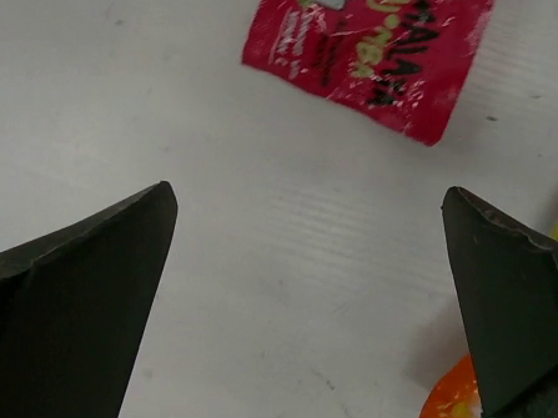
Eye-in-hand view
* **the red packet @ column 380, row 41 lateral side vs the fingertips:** right
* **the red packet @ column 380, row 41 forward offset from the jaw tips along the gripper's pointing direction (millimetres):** 94
